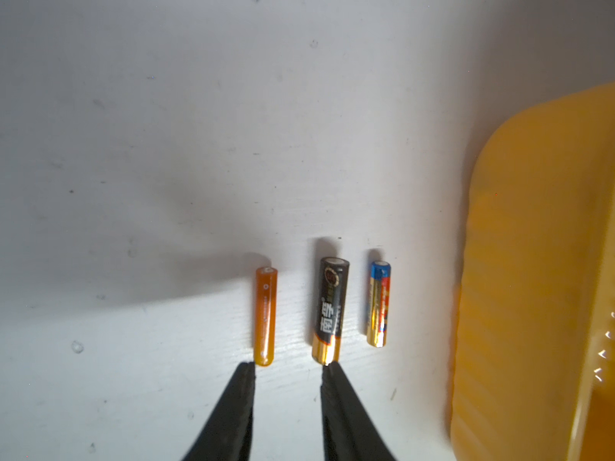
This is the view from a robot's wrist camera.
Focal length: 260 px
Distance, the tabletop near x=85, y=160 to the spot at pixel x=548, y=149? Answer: Close to 18.3 cm.
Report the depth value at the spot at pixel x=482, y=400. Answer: That's 14.8 cm.
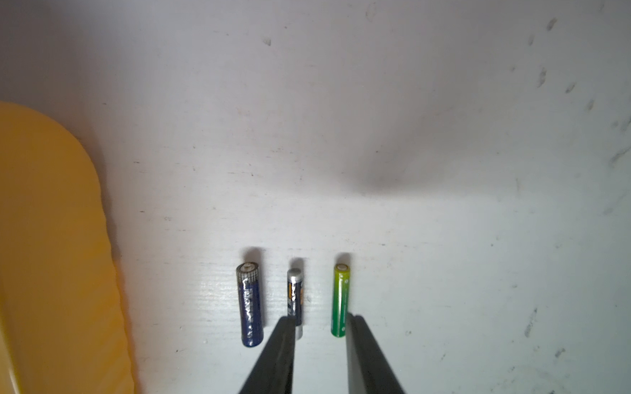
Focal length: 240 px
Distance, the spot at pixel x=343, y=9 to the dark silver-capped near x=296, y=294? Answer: Close to 14.8 cm.
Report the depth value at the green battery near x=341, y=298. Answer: That's 14.6 cm.
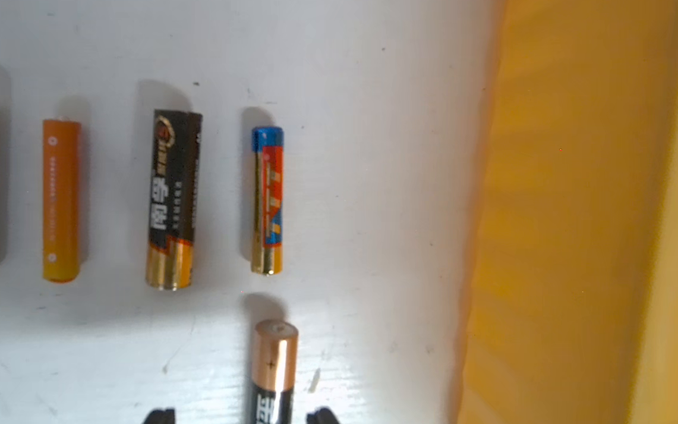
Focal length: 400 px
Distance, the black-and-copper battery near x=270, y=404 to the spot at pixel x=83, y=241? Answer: Close to 7.4 cm.
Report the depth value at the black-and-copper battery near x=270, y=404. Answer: That's 12.3 cm.
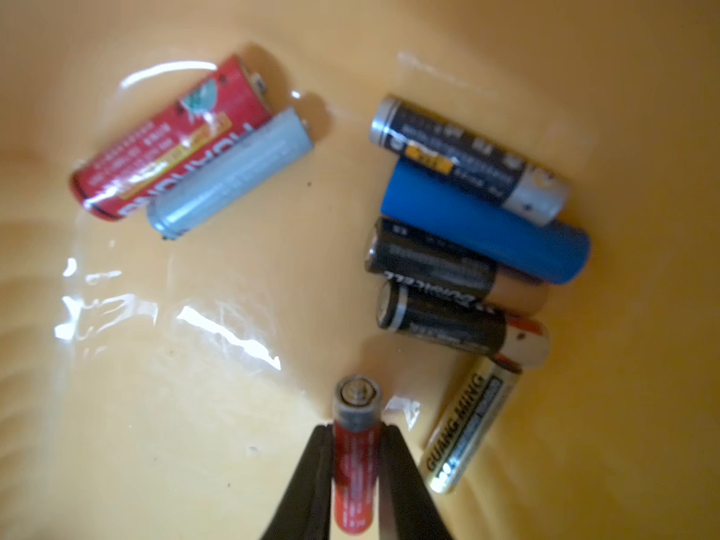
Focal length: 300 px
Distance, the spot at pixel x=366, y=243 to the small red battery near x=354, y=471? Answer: Close to 6.2 cm.
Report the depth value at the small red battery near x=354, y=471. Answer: That's 8.9 cm.
